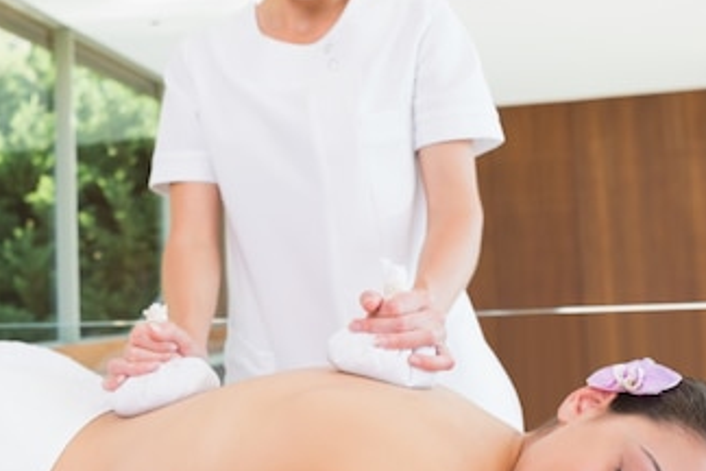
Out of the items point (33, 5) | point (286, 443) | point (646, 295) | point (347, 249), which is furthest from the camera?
point (646, 295)

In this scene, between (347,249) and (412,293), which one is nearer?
(412,293)

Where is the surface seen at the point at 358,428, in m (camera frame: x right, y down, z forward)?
(0.00, 0.22, 1.17)

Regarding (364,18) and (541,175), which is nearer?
(364,18)

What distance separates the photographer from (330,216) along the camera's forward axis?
1.72 m

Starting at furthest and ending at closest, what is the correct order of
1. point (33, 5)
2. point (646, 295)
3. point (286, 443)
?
point (646, 295)
point (33, 5)
point (286, 443)

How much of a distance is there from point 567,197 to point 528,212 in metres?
0.32

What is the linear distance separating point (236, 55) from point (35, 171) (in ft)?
15.2

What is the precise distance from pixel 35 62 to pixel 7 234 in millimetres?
1102

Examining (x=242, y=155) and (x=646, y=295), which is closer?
(x=242, y=155)

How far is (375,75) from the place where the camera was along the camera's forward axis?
1.73 m

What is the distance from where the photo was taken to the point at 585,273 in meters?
7.68

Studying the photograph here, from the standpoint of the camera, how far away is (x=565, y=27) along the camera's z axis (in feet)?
20.3

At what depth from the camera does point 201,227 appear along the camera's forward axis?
181cm

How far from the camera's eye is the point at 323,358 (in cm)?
175

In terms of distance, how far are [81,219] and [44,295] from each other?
2.13 ft

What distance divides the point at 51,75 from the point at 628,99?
393 cm

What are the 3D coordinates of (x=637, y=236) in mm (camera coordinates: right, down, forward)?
(1915, 5, 7271)

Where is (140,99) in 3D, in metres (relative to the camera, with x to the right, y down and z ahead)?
(-1.53, -0.99, 7.27)

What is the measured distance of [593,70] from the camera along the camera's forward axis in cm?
702

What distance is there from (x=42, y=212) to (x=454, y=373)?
4.98m

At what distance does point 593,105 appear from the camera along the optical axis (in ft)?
24.5

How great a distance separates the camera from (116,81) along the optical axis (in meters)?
7.00
